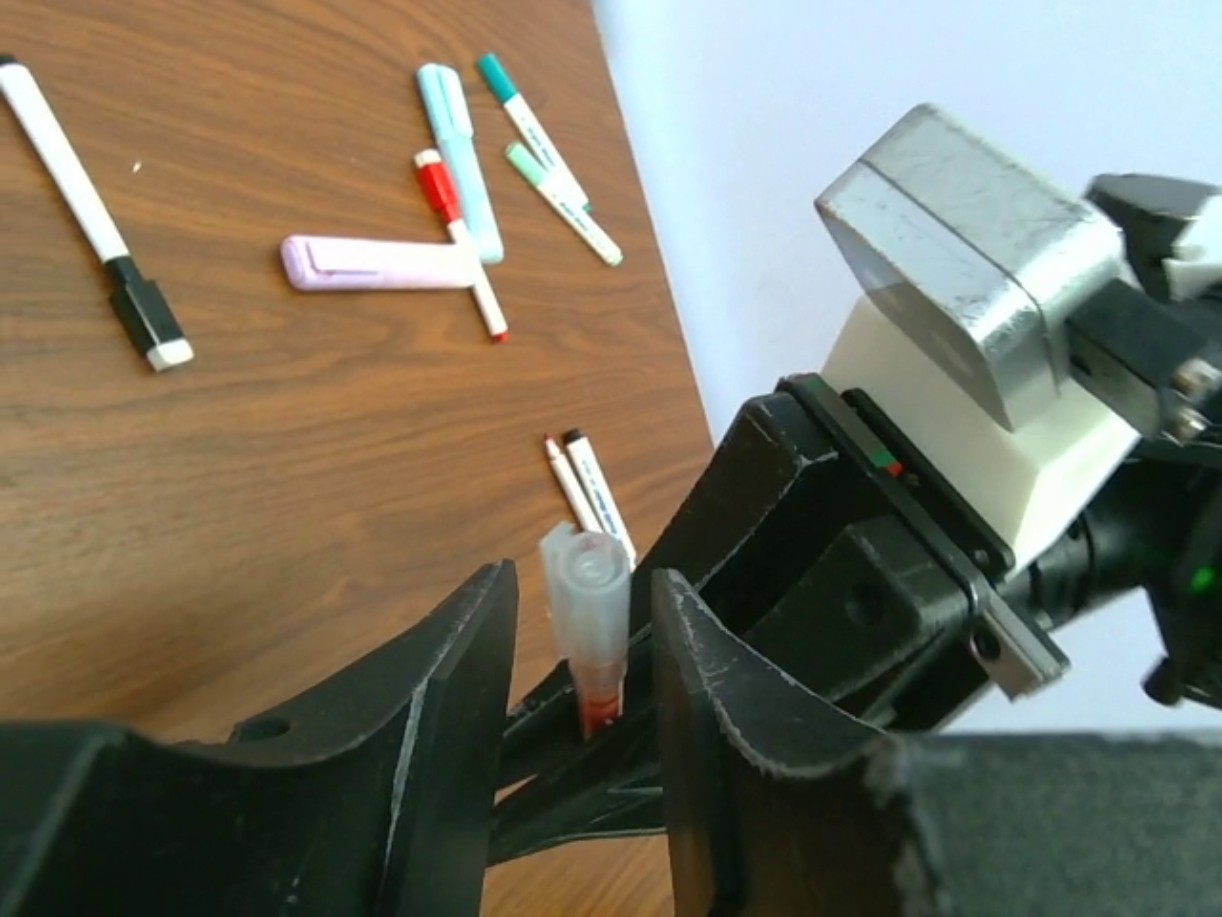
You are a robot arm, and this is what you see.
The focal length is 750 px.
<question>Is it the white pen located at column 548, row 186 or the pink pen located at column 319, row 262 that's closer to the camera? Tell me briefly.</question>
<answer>The pink pen sits closer.</answer>
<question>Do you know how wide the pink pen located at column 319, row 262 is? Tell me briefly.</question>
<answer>23 mm or so.</answer>
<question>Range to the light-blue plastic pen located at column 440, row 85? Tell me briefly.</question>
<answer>427 mm, roughly.</answer>
